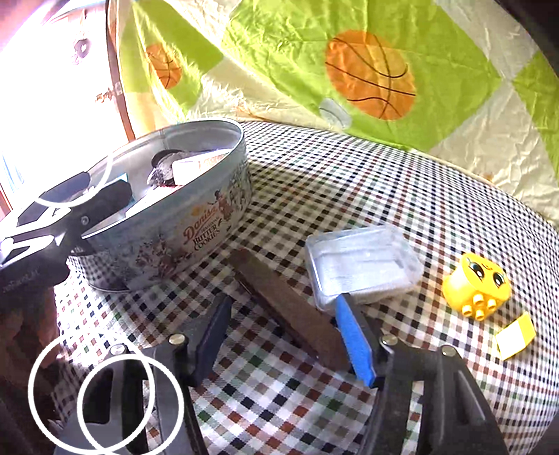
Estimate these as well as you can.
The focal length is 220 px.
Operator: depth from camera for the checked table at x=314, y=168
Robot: It's 27.1cm away.
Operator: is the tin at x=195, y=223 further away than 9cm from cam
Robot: yes
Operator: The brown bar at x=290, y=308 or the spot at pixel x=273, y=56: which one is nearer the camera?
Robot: The closer one is the brown bar at x=290, y=308.
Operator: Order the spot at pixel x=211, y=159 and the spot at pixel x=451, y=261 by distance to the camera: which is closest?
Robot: The spot at pixel x=451, y=261 is nearer the lens.
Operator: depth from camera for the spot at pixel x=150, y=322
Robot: I'd say 13.1cm.
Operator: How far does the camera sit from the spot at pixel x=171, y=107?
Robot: I'd say 45.9cm.
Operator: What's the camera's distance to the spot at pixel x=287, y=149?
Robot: Estimated at 32.1cm.
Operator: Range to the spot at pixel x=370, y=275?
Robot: 13.3cm or so.
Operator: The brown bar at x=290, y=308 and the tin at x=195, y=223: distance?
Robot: I'd say 9.3cm.
